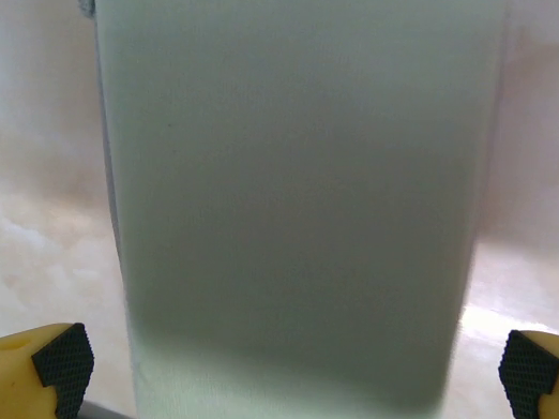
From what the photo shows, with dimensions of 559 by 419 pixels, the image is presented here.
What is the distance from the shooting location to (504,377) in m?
0.094

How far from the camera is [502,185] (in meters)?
0.113

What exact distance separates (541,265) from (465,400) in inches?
2.03

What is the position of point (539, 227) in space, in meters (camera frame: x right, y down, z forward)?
(0.073, 0.005, 0.116)

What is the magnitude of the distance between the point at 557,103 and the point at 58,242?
152 mm

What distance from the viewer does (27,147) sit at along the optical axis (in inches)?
5.08

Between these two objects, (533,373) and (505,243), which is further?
(505,243)

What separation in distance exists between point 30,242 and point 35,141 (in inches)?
1.35

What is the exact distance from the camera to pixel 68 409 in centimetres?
9.0

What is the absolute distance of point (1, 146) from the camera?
130 mm

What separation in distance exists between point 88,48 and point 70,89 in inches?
0.52

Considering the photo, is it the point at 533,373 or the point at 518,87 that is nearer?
the point at 533,373

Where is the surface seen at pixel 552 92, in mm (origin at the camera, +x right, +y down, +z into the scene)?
(70, -30, 104)

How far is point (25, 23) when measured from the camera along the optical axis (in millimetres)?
117

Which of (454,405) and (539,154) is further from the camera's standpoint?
(454,405)

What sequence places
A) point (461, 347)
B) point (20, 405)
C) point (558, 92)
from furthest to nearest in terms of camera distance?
point (461, 347)
point (558, 92)
point (20, 405)

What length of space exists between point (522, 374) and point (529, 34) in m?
0.080

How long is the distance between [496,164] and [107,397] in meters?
0.152

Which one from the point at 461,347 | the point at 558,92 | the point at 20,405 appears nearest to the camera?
the point at 20,405

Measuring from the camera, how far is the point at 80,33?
0.116 meters

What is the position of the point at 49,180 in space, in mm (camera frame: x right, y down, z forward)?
(-71, -9, 132)

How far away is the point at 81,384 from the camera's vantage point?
0.095m

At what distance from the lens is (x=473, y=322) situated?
5.01 inches
